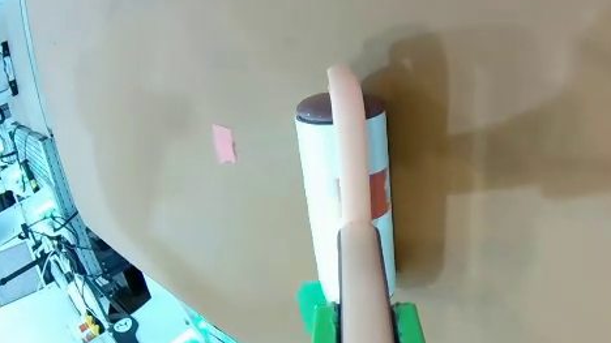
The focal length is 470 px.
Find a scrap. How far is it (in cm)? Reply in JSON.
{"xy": [225, 142], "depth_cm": 33.4}
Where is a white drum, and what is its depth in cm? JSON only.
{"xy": [320, 189], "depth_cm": 21.4}
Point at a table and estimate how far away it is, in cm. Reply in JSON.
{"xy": [582, 166], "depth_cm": 17.1}
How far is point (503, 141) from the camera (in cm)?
19.0
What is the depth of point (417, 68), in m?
0.202
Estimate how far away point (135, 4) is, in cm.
34.8
